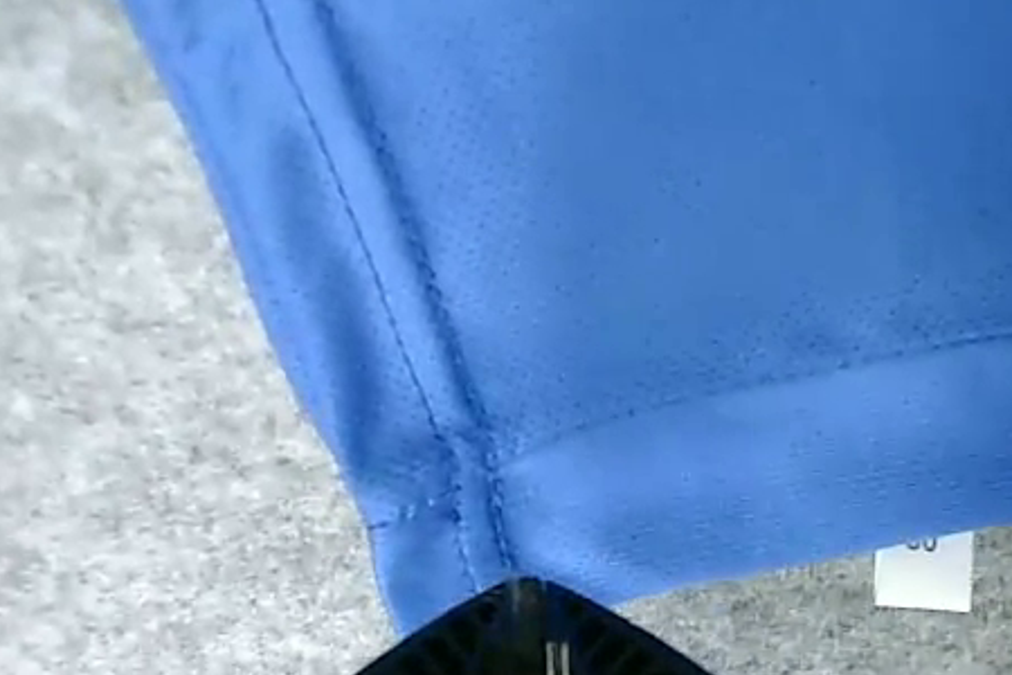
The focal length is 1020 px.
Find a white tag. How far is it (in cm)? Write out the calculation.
Position in the image: (925, 570)
Opposite edges: (873, 572), (972, 572)
Span in pixels = 972 - 873 = 99 px
Actual span ~ 1.6 cm
Distance from the camera = focal length * actual span / span in pixels = 1020 * 1.6 / 99 = 16.5 cm
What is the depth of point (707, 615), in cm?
16.4
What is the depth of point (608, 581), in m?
0.145
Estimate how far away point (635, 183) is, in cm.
12.6
